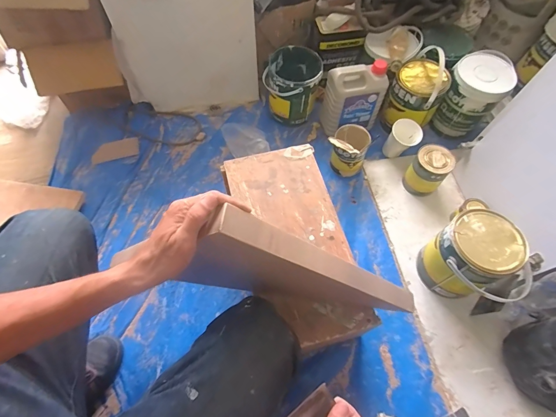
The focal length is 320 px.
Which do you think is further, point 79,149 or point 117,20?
point 79,149

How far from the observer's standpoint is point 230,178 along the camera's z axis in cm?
76.7

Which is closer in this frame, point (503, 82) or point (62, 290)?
point (62, 290)

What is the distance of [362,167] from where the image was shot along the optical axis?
104.4 cm

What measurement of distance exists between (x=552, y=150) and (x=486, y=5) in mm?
646

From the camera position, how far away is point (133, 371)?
75.4cm

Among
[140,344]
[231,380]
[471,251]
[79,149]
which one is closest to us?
[231,380]

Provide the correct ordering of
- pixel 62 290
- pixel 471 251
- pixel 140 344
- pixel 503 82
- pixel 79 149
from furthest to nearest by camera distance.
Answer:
pixel 79 149
pixel 503 82
pixel 140 344
pixel 471 251
pixel 62 290

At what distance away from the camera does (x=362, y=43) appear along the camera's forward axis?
1.063 m

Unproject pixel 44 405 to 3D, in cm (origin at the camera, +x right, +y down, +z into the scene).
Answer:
(-31.0, 26.1, 41.7)

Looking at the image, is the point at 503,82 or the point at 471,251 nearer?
the point at 471,251

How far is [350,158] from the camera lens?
3.124ft

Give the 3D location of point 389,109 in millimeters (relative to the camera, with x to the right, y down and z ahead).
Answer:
(370, -329, 1049)

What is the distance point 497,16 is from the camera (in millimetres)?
1157

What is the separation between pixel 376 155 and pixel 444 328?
56.8 cm

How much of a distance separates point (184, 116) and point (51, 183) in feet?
1.569

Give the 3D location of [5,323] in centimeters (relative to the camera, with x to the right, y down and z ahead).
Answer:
(-26.8, 11.4, 31.1)

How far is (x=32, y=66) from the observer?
0.947 meters

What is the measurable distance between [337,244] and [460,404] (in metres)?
0.472

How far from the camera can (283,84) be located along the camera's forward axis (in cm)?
97.1

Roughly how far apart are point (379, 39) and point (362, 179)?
1.511 ft

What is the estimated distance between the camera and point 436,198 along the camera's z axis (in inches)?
38.66

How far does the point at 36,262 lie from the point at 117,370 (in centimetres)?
41.8
